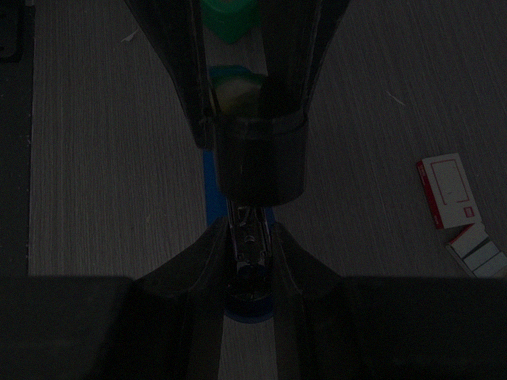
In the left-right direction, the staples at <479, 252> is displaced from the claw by 21.0 cm to the right.
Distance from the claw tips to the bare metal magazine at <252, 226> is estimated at 2.0 cm.
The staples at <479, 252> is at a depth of 28.2 cm.
